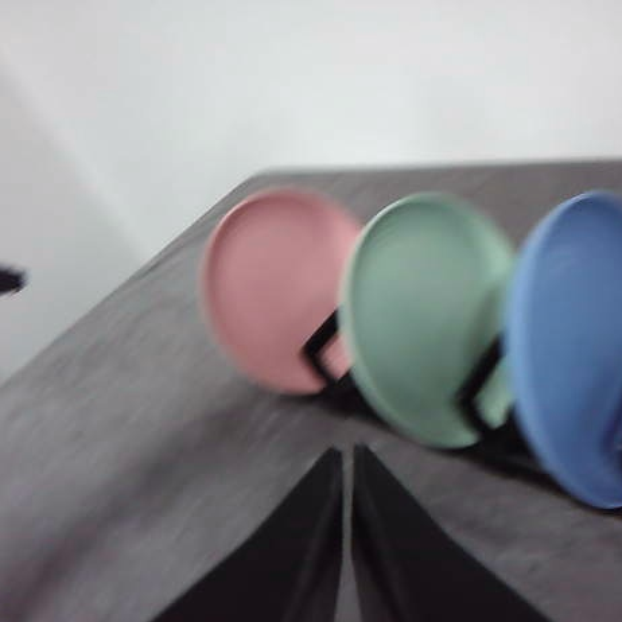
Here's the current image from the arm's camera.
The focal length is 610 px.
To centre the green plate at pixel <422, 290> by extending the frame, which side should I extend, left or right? Right
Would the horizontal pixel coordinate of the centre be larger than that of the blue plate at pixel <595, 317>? No
